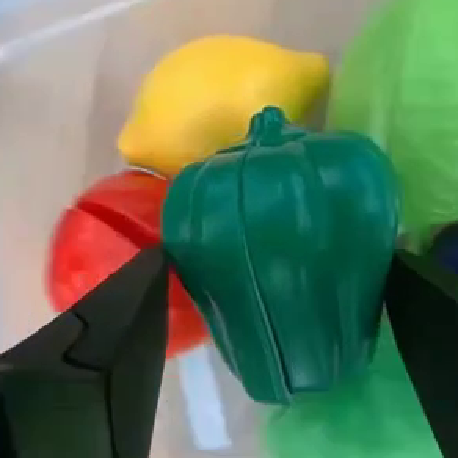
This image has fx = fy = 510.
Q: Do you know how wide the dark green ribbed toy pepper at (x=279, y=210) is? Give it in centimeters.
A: 4.4cm wide.
